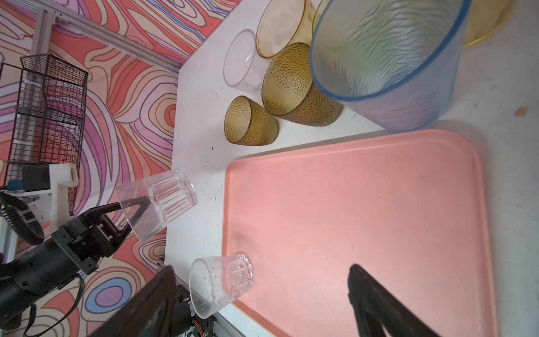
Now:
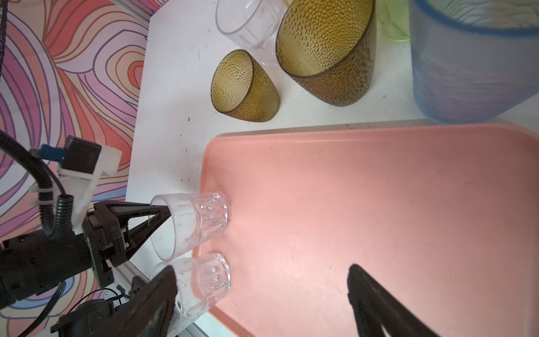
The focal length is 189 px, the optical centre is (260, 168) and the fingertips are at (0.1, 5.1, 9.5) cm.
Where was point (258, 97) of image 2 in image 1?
[257, 128]
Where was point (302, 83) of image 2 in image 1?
[284, 118]
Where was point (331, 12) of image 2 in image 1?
[300, 64]
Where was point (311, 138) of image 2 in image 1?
[303, 153]
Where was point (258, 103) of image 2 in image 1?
[259, 132]
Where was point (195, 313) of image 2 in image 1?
[224, 301]
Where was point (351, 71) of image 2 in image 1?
[313, 106]
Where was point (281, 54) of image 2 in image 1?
[266, 100]
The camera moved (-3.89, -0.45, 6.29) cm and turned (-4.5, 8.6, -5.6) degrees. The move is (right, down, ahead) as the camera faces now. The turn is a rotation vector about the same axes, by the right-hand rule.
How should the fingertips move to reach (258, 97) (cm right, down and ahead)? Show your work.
In image 1: (257, 128)
Lens distortion: small
Without the rotation = (257, 128) rotated by (4.5, -8.6, 5.6) degrees = (233, 110)
Shift in x = 233 − 258 = -25 px
Pixels from centre = 233 − 260 = -27 px
Depth = (focal length × move right − pixels from centre × move ahead) / shift = (189 × (-3.89) − (-27) × 6.29) / (-25) = (-735.21 − (-169.83)) / (-25) = -565.38 / (-25) = 22.6 cm
Right of the camera ≈ -0.3 cm
Down from the camera ≈ -7.9 cm
Offset = (right, down, depth) − fingertips = (-0.3, -7.9, 22.6) − (0.1, 5.1, 9.5) = (-0.4, -13.0, 13.1) cm
Would the fingertips close on that exact spot? no
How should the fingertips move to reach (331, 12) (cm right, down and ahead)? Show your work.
In image 1: (300, 64)
Lens distortion: small
Without the rotation = (300, 64) rotated by (4.5, -8.6, 5.6) degrees = (283, 50)
Shift in x = 283 − 331 = -48 px
Pixels from centre = 283 − 260 = 23 px
Depth = (focal length × move right − pixels from centre × move ahead) / shift = (189 × (-3.89) − 23 × 6.29) / (-48) = (-735.21 − 144.67) / (-48) = -879.88 / (-48) = 18.3 cm
Right of the camera ≈ 6.9 cm
Down from the camera ≈ -14.1 cm
Offset = (right, down, depth) − fingertips = (6.9, -14.1, 18.3) − (0.1, 5.1, 9.5) = (6.8, -19.2, 8.8) cm
Would the fingertips close on that exact spot? no
